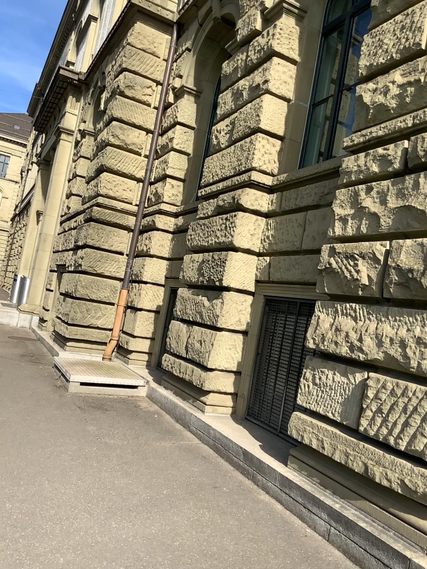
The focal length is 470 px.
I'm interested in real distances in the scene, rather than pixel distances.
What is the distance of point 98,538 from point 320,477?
5.88 ft

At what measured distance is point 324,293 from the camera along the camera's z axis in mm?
4191

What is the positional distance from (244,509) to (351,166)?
9.84 feet

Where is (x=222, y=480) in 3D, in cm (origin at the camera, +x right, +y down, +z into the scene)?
(9, 179, 421)

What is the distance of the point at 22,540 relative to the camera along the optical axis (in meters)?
2.78

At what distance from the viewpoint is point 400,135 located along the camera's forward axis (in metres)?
3.77

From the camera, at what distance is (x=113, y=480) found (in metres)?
3.79

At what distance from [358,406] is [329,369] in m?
0.48

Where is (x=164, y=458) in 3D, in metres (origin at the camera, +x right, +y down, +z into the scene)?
(-0.45, 1.70, 4.47)

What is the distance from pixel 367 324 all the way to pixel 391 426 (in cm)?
78

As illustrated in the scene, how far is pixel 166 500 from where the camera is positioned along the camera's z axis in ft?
11.9

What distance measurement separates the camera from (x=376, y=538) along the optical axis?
311cm

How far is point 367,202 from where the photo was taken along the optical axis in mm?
3945

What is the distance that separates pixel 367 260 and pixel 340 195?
725 millimetres

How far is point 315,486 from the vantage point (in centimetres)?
376

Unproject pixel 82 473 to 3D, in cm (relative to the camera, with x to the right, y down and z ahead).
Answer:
(-105, 156, 380)

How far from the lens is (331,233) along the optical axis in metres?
4.22
